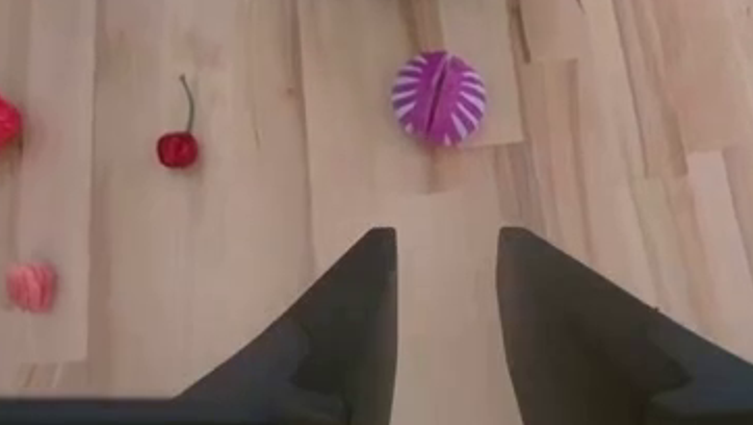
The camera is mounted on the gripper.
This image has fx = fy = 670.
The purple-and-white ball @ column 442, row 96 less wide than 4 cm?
No.
